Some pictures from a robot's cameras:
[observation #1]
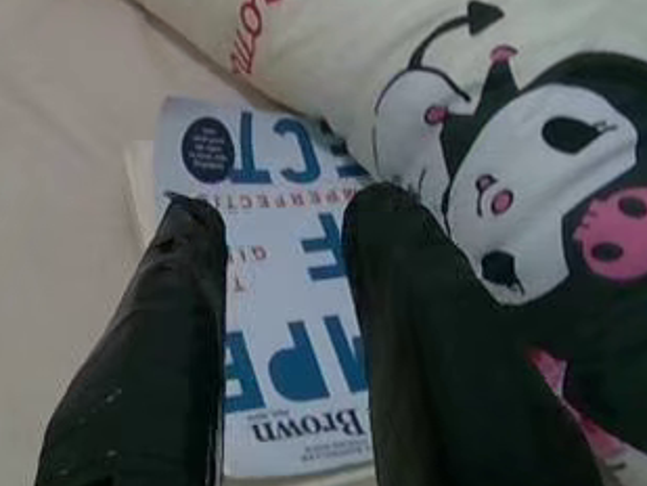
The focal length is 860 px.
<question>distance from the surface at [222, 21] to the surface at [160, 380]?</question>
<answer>46.3 cm</answer>
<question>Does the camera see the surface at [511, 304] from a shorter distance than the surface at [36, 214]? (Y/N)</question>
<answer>Y</answer>
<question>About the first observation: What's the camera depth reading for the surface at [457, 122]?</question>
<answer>40.0 cm</answer>
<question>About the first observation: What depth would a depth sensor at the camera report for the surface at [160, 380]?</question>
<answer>7.0 cm</answer>
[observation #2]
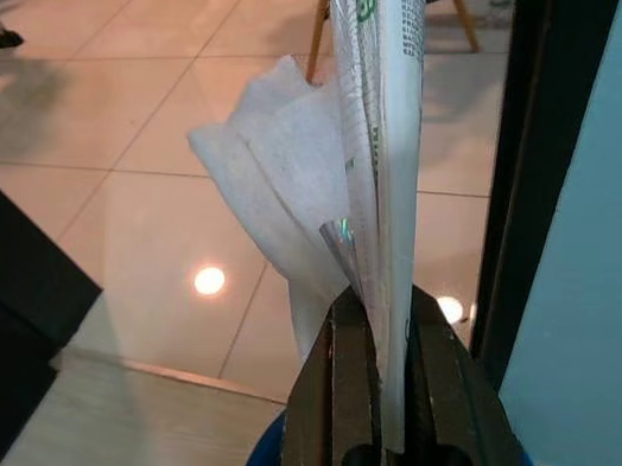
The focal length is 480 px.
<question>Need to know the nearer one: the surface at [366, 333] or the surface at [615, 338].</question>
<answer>the surface at [366, 333]</answer>
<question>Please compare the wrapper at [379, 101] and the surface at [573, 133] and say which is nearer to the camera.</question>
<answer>the wrapper at [379, 101]</answer>
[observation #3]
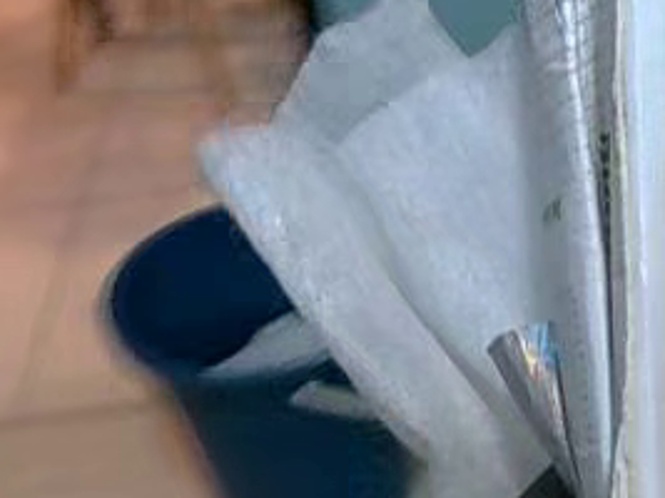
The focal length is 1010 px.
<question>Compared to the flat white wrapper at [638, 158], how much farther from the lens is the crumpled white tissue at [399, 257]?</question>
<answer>5.3 cm</answer>
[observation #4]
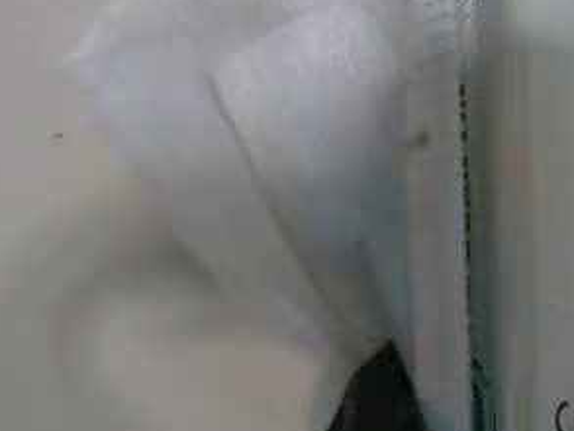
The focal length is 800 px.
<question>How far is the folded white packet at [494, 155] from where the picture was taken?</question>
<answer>7.8 cm</answer>
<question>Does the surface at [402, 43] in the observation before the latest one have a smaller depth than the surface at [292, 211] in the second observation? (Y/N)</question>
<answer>N</answer>
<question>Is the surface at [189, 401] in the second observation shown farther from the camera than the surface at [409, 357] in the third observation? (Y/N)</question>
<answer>Y</answer>
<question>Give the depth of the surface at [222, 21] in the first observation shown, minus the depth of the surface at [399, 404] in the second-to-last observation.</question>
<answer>38.3 cm</answer>
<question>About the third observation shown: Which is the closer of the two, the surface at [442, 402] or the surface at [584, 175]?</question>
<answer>the surface at [584, 175]</answer>
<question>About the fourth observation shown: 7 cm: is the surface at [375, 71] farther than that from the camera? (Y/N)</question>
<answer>Y</answer>
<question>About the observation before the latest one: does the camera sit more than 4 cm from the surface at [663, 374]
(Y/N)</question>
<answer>Y</answer>
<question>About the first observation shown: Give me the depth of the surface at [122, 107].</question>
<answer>52.6 cm</answer>
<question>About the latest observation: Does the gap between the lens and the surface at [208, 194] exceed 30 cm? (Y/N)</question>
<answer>N</answer>
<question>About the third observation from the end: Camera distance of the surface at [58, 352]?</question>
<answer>98.5 cm</answer>
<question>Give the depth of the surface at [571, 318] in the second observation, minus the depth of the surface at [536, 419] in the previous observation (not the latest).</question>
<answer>24.8 cm</answer>
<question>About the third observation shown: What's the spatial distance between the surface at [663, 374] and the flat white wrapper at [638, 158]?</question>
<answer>1.7 cm</answer>
